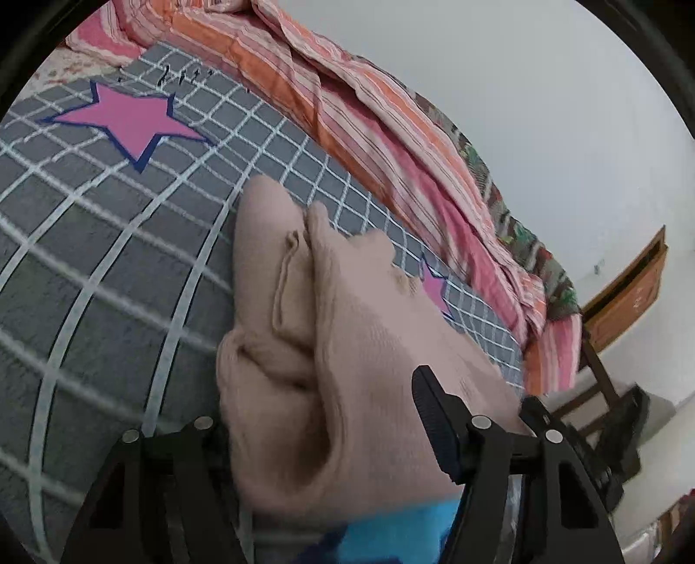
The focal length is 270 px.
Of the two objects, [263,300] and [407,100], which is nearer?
[263,300]

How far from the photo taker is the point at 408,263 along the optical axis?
398 mm

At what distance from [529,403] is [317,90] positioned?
19.12 inches

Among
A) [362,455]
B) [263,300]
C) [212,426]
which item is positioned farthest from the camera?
[263,300]

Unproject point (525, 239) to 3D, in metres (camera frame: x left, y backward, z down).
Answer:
(-0.529, -0.632, -0.181)

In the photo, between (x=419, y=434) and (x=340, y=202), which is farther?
(x=340, y=202)

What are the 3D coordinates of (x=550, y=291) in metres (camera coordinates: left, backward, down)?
(-0.632, -0.639, -0.033)

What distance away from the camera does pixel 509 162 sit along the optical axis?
0.560 m

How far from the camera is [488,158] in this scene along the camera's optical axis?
0.561 metres

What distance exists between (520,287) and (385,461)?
0.652 metres

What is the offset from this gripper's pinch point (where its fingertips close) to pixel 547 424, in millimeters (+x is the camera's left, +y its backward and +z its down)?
(-192, -47, 81)

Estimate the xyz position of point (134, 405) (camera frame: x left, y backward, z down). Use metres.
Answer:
(0.070, -0.064, 0.035)

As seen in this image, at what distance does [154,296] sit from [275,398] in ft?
0.218

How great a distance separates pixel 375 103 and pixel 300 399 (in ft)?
1.347

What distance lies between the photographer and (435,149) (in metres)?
0.389

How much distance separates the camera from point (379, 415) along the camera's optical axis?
10.4cm

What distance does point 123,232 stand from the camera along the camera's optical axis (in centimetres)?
9.1

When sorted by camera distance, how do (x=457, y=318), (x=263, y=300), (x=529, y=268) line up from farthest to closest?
1. (x=529, y=268)
2. (x=457, y=318)
3. (x=263, y=300)

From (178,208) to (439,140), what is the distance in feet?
1.488

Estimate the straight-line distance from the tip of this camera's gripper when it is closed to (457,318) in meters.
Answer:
0.378

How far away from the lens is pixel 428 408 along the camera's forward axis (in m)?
0.090

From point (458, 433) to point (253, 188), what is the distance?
17.3cm

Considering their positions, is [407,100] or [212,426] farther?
[407,100]

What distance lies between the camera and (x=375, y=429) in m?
0.099

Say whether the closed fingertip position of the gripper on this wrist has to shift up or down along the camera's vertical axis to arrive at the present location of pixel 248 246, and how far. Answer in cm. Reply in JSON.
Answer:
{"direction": "up", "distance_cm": 6.5}

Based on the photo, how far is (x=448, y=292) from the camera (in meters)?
0.460

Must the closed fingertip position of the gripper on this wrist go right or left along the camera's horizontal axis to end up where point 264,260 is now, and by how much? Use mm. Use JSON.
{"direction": "left", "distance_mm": 42}
